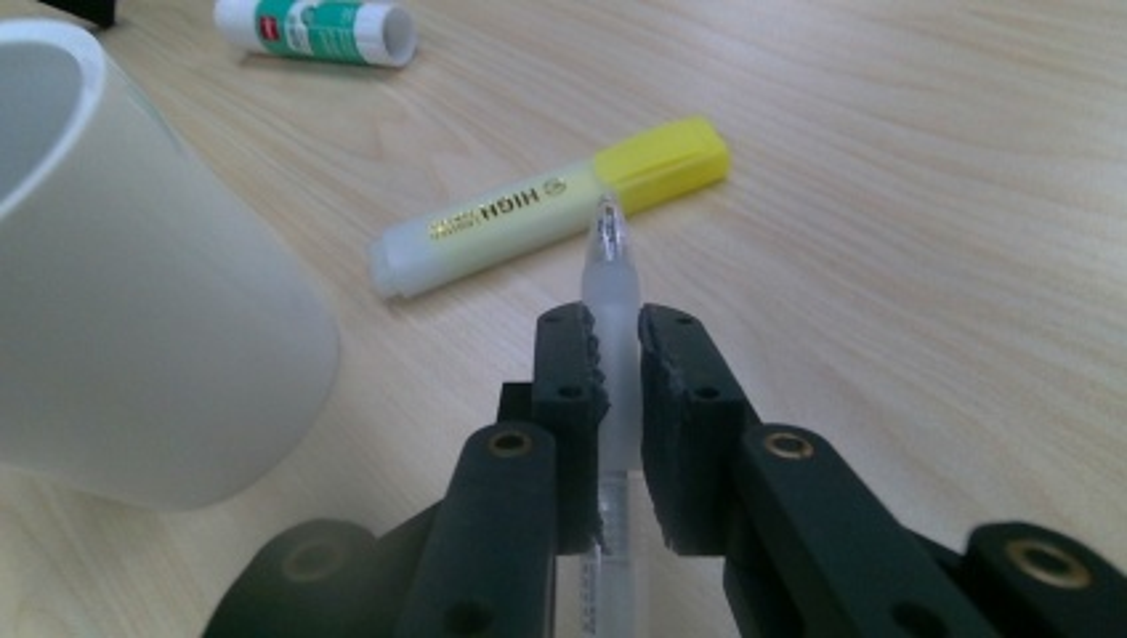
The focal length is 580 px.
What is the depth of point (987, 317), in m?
0.156
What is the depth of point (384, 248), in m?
0.183
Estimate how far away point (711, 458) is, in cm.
7.8
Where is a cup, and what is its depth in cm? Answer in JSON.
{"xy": [171, 328], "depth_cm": 12.1}
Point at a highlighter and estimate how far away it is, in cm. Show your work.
Pixel: (660, 166)
Endpoints: (369, 273), (720, 142)
Span in the image = √((720 - 369)² + (273 - 142)²) = 375 px
Physical span ≈ 12.0 cm
Depth = focal length · physical span / span in the image = 580 · 12.0 / 375 = 18.6 cm
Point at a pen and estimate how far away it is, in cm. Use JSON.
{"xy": [612, 299], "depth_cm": 11.9}
